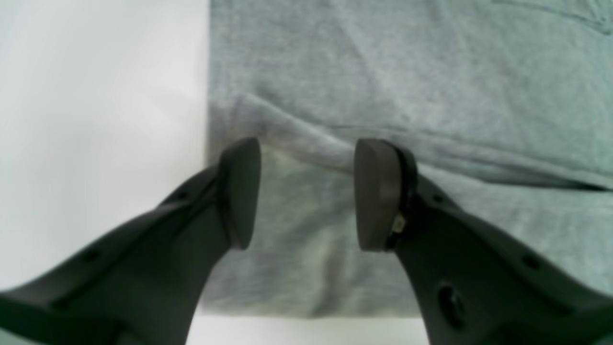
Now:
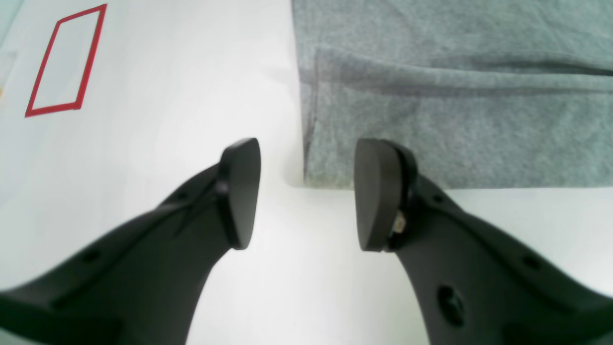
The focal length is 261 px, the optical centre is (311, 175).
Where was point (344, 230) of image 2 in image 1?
out of view
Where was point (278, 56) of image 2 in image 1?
[179, 75]
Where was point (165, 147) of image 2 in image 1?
out of view
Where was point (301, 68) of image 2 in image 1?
[214, 105]
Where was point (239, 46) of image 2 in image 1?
[114, 40]
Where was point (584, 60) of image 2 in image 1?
[537, 164]
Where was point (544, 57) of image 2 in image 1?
[502, 153]
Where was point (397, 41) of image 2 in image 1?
[351, 93]
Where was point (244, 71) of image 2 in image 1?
[116, 86]
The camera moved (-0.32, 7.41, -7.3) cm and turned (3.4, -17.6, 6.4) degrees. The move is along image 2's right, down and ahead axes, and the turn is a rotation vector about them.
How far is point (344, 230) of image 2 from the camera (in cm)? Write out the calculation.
In image 1: out of view, so can't triangulate
Depth ≈ 19.9 cm
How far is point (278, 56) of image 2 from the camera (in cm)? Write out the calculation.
In image 1: (179, 75)
Lens distortion: small
With the camera's turn undone = (179, 75) rotated by (-3.4, 17.6, -6.4) degrees = (262, 111)
Parallax in y = 111 − 56 = 55 px
Pixels from centre = 111 − 175 = -64 px
Depth = (focal length × move down − pixels from centre × move ahead) ÷ parallax = (261 × 7.41 − (-64) × (-7.3)) ÷ 55 = (1934.01 − 467.2) ÷ 55 = 1466.81 ÷ 55 = 26.7 cm
